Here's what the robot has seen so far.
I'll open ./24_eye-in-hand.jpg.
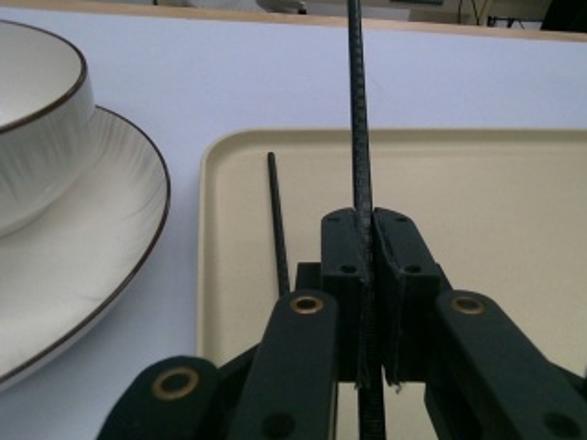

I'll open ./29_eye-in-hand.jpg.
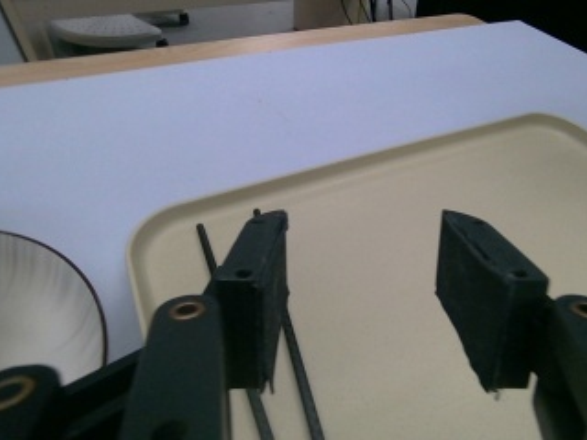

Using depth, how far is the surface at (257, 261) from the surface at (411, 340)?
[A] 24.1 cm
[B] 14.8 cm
B
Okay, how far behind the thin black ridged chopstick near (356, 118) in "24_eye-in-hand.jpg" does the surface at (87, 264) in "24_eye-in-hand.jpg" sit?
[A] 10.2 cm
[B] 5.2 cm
B
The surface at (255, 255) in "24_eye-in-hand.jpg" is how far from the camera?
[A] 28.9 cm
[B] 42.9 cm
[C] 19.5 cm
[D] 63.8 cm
C
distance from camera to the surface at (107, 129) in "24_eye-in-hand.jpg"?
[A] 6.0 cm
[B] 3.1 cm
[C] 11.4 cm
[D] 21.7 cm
D
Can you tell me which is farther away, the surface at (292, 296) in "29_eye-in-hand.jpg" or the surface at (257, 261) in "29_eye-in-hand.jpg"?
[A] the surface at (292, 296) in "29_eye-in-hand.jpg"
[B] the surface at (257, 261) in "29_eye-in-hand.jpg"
A
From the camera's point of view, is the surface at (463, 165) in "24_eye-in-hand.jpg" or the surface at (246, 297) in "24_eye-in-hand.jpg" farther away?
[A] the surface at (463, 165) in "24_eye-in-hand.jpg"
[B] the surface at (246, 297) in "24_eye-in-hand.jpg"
A
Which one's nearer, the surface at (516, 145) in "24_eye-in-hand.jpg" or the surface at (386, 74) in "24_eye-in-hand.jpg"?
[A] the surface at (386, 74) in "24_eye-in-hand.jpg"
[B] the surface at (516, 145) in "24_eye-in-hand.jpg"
B
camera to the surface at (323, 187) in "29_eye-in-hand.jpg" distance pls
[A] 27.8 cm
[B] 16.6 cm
A
